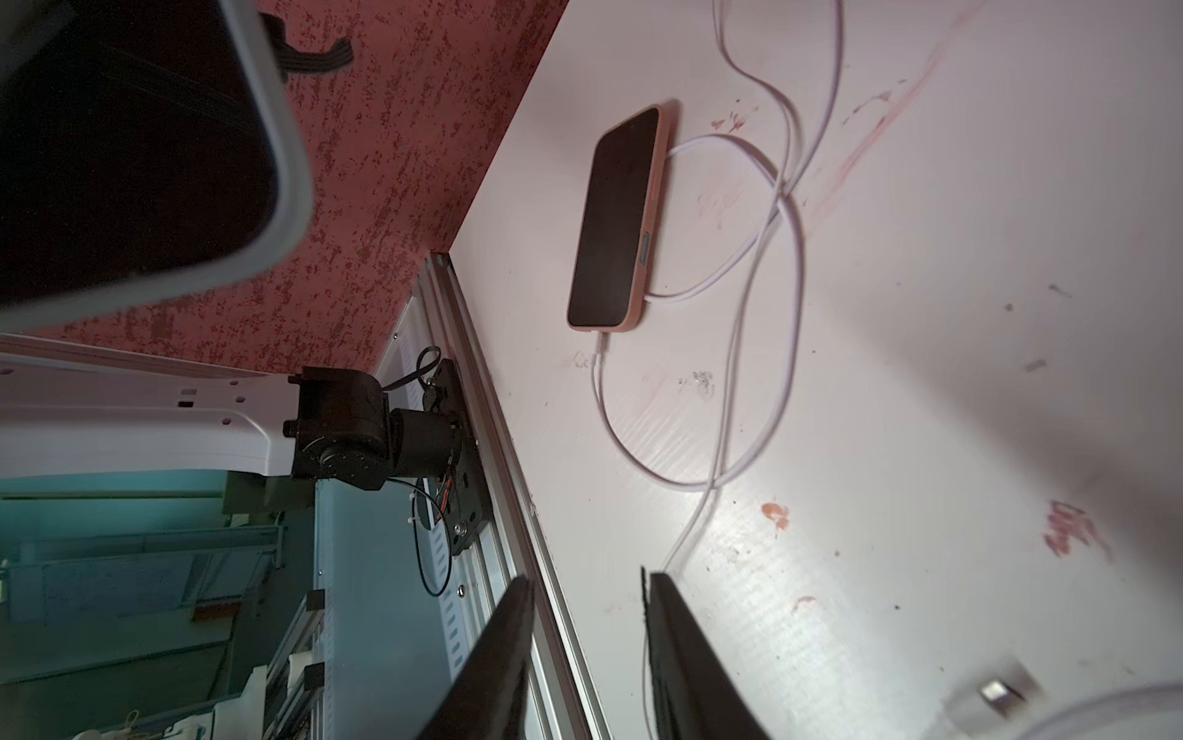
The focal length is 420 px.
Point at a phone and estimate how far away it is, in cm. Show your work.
Pixel: (613, 255)
Opposite edges: (602, 331), (636, 114)
Apparent size = √((636 − 602)² + (331 − 114)²) = 220 px
Physical size ≈ 14.9 cm
Distance from the camera = focal length × physical size / apparent size = 420 × 14.9 / 220 = 28.4 cm
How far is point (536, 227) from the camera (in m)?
0.41
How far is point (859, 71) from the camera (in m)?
0.20
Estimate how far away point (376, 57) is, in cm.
46.3
